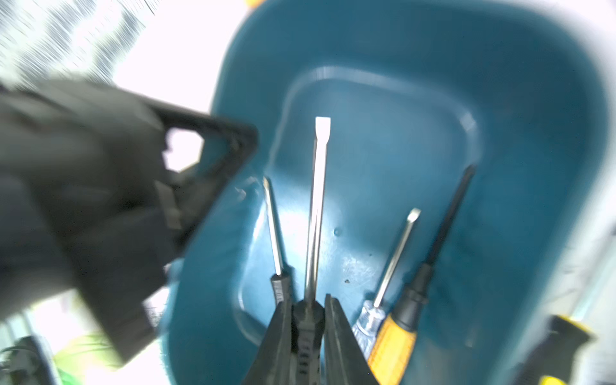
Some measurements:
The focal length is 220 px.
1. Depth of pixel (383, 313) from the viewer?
0.154 m
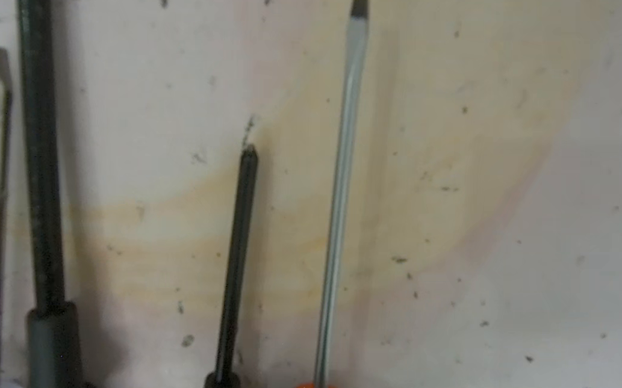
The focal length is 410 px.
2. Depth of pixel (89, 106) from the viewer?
0.081 m
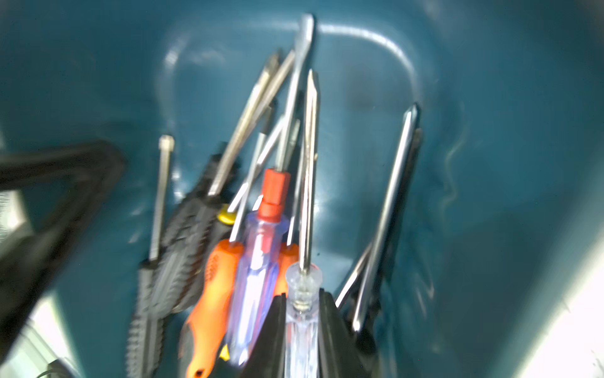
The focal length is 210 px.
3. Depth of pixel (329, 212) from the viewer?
0.120 m
